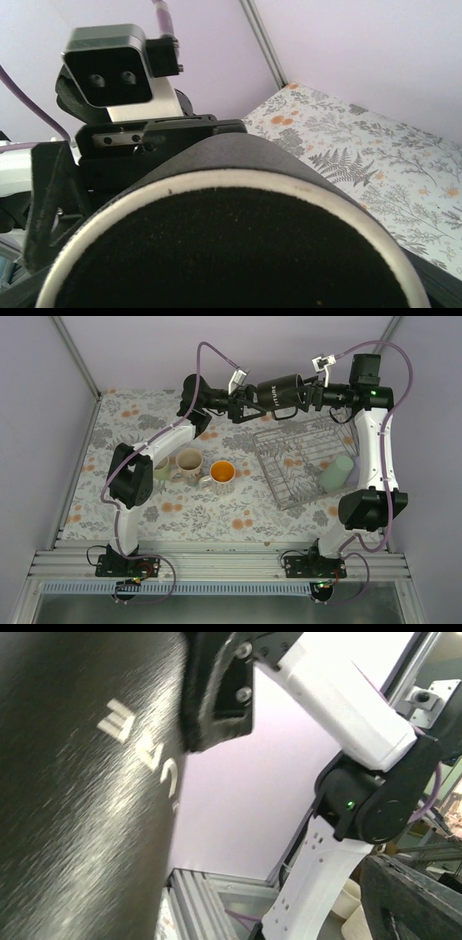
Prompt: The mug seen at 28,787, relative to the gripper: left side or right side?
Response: Left

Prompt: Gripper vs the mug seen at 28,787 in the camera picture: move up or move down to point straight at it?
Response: Up

